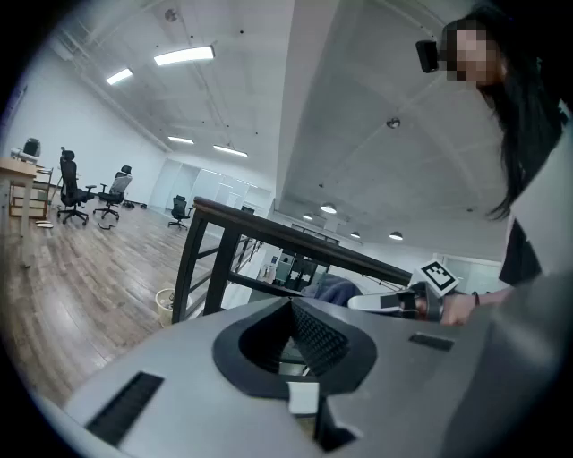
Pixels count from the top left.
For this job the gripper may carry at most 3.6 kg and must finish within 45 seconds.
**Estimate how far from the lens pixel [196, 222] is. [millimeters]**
about 475 millimetres

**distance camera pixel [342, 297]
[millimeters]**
about 205 millimetres

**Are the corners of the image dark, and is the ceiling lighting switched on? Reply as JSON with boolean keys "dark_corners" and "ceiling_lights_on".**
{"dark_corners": true, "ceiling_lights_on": true}

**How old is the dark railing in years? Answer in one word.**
Unknown

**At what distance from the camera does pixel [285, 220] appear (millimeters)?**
about 8583 millimetres

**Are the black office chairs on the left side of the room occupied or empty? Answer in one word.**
Empty

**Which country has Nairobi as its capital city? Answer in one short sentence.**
Nairobi is the capital of Kenya.

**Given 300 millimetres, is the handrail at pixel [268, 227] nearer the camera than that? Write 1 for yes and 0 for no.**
0

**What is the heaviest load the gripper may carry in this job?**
At most 3.6 kg

